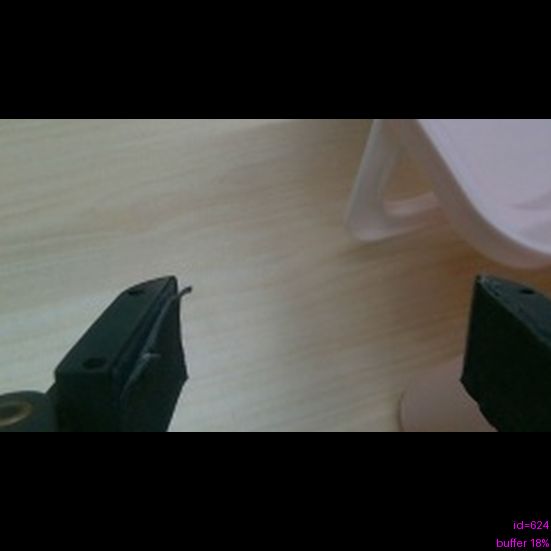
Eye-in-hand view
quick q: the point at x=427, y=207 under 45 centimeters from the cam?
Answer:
yes
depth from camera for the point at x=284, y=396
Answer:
23.3 centimeters
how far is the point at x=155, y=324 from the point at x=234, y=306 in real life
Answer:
15.8 centimeters
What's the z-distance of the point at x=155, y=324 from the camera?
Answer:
8.6 centimeters
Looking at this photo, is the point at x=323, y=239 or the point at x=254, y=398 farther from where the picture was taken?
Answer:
the point at x=323, y=239
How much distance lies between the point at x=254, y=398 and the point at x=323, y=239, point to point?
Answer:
9.1 centimeters
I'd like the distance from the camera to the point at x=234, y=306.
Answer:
24.3 centimeters
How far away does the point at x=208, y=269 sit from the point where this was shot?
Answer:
24.8 centimeters
